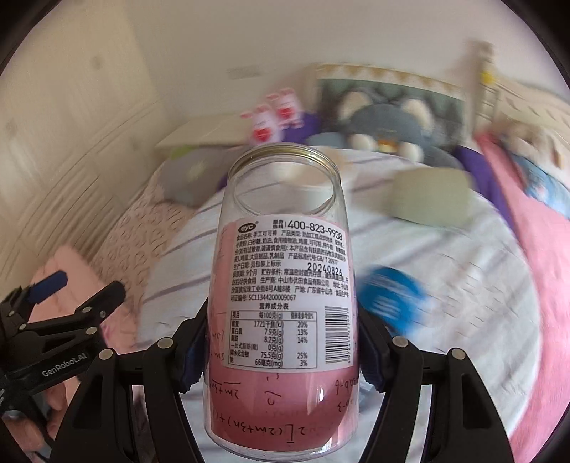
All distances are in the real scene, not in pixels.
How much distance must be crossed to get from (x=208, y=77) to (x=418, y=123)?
1.311 metres

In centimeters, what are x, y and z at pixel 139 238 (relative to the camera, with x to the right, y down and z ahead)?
(-73.2, -3.2, 97.4)

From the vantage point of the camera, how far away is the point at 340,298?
74 mm

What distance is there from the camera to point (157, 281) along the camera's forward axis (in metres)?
0.258

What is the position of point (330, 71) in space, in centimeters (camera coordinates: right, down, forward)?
(22.1, -77.1, 73.8)

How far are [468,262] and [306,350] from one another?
0.264 metres

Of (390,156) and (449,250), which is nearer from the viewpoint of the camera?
(449,250)

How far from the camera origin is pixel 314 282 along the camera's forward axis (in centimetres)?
7.2

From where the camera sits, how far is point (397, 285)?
0.482 ft

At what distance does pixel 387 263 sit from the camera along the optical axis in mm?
224

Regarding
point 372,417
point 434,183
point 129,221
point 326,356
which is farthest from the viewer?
point 129,221

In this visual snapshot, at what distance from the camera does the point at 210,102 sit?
1.284m

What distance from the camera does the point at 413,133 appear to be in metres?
0.622

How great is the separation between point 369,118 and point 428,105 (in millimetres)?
291

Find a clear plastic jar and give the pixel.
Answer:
(281, 303)

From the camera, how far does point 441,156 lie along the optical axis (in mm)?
584

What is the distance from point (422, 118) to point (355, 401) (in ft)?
2.973

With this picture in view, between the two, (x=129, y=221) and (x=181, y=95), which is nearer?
(x=129, y=221)
